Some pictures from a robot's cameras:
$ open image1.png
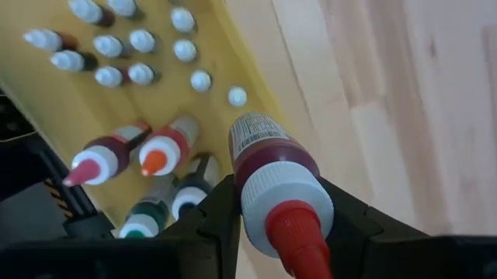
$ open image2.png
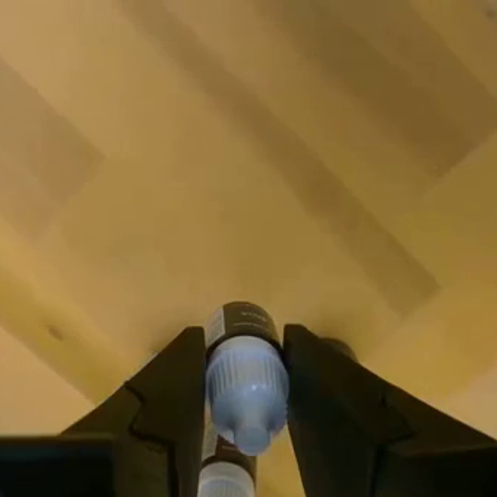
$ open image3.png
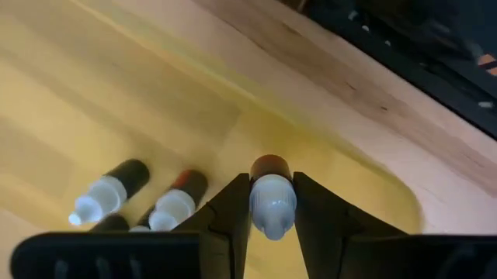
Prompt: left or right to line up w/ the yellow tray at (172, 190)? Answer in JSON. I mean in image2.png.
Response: {"value": "left"}

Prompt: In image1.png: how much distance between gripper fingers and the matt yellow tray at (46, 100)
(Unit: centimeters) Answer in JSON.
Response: {"value_cm": 28.3}

